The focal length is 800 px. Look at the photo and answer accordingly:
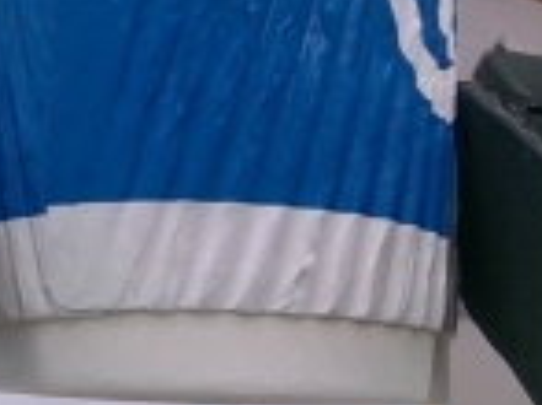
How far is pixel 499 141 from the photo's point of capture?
9.6cm

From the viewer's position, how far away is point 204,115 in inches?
3.13

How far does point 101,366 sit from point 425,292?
34mm

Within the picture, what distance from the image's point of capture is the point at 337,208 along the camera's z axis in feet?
0.271

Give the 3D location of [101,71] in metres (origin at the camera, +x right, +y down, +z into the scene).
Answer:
(-0.017, -0.013, 0.080)

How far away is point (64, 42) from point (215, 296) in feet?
0.099

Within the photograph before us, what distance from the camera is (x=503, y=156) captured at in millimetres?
95

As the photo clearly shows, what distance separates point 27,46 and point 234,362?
0.128 ft

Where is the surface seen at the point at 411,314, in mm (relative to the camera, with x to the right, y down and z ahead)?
(14, 11, 87)

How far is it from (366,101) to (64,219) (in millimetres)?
33

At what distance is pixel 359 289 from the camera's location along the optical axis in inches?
3.27

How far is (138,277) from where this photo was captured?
0.258ft

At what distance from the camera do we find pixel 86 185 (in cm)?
8.0

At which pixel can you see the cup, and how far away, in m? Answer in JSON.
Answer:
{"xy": [208, 38], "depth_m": 0.080}

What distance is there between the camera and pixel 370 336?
85 mm
